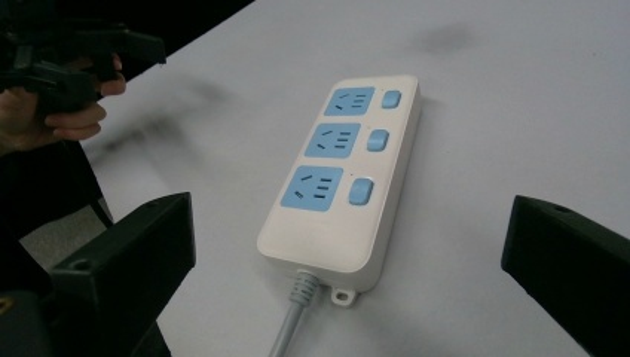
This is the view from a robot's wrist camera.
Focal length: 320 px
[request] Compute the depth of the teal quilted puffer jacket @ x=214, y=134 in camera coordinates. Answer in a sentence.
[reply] I don't see a teal quilted puffer jacket.
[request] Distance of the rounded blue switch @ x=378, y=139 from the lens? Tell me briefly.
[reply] Roughly 21.1 cm from the viewpoint.
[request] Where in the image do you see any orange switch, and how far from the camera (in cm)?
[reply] No orange switch in view, so I can't say.
